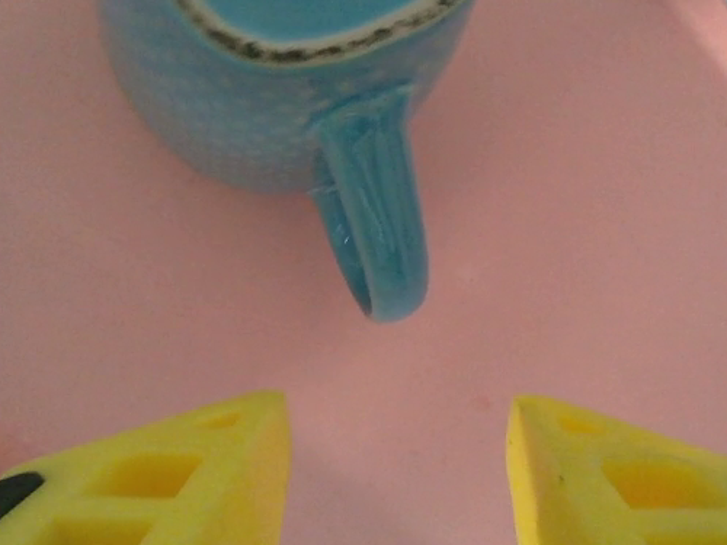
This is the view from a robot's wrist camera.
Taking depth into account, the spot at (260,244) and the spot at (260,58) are 11 cm apart.
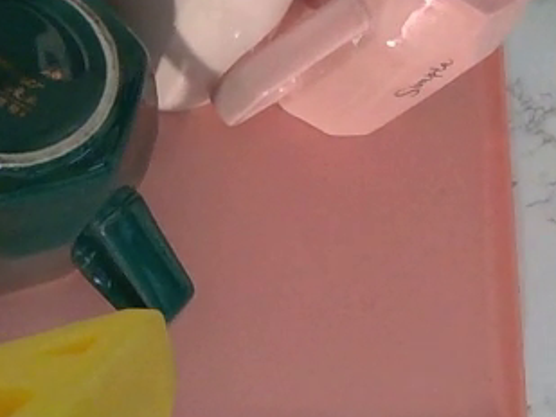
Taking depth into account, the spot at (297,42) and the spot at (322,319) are 12 cm apart.
